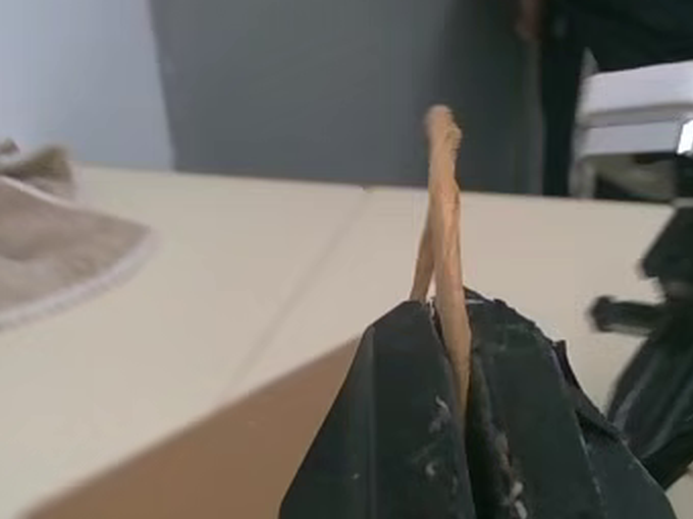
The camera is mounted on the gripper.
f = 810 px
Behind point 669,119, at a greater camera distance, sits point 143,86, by 0.790 m.
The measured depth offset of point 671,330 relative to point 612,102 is 0.048 m.
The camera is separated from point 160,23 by 0.989 m.
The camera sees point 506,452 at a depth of 0.063 m.
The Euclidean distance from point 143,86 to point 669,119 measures 0.871 m.
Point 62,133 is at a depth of 0.871 m.
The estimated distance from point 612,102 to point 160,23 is 0.872 m.
